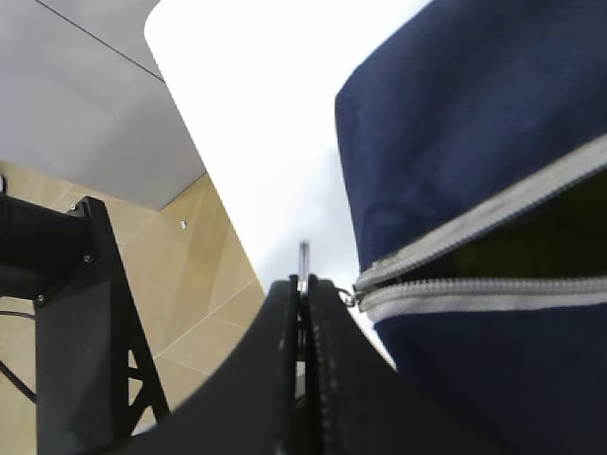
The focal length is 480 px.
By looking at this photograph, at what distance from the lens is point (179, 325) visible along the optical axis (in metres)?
1.53

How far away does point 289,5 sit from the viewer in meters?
0.47

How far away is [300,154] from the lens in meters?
0.43

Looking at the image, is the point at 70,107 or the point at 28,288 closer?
the point at 28,288

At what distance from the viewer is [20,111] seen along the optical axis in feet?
3.88

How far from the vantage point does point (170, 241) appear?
1.65m

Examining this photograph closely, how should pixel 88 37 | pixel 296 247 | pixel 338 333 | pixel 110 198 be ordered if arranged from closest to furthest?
pixel 338 333, pixel 296 247, pixel 88 37, pixel 110 198

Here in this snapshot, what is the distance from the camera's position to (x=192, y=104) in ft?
1.70

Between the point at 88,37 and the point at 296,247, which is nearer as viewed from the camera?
the point at 296,247

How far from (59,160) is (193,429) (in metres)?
1.47

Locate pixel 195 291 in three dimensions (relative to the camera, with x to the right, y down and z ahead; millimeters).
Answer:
(-337, 200, 1529)

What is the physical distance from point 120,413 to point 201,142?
0.982 ft

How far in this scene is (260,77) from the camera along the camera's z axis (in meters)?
0.47

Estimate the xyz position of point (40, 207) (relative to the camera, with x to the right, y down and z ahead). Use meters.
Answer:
(-0.270, -0.021, 0.503)

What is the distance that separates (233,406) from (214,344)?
4.713 ft

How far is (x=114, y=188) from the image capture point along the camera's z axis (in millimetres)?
1542

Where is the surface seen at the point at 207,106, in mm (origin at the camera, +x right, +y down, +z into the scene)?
(-101, -128, 506)

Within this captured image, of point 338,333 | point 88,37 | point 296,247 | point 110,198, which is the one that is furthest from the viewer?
point 110,198

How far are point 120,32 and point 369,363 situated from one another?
1225 mm

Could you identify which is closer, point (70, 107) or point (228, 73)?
point (228, 73)

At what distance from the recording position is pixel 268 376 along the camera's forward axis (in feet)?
0.25

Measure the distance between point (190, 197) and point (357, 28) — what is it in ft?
4.28

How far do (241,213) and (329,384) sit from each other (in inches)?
14.86
